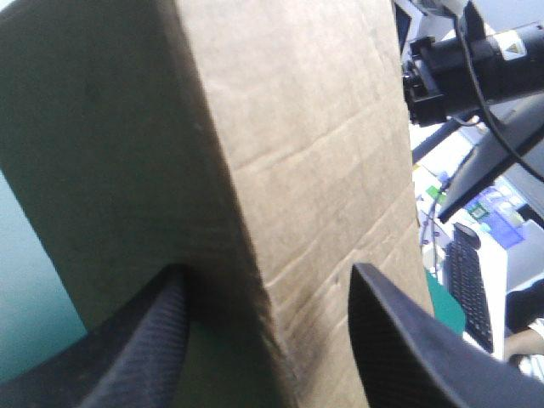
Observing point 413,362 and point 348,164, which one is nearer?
point 413,362

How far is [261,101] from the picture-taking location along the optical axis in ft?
0.361

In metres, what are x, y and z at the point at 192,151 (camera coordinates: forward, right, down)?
(0.098, -0.018, -0.007)

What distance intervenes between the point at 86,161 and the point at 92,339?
6.0cm

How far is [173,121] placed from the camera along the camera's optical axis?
0.097 metres

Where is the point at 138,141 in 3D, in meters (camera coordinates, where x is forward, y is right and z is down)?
(0.106, -0.033, -0.011)

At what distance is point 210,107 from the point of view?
0.093m

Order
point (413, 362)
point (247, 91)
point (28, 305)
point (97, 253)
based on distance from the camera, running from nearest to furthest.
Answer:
point (413, 362)
point (247, 91)
point (97, 253)
point (28, 305)

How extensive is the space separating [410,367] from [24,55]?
12.5 cm

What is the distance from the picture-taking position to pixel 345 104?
0.514ft

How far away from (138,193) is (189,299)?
3.2 centimetres

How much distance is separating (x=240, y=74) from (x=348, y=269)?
3.27 inches

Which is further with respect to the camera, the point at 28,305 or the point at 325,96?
the point at 28,305

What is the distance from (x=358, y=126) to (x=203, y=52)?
8.9 cm

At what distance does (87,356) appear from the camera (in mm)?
73

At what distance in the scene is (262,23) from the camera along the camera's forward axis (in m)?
0.113

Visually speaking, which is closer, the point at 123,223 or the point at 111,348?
the point at 111,348

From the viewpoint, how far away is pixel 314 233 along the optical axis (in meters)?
0.131

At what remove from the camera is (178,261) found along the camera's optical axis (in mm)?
117

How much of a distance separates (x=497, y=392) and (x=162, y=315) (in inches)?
2.53

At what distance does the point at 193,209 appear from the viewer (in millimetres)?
105

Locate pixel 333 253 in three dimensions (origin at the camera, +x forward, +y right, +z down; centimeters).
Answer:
(14.2, 2.2, 2.4)

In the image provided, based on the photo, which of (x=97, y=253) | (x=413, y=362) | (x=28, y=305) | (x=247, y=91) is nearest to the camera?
(x=413, y=362)
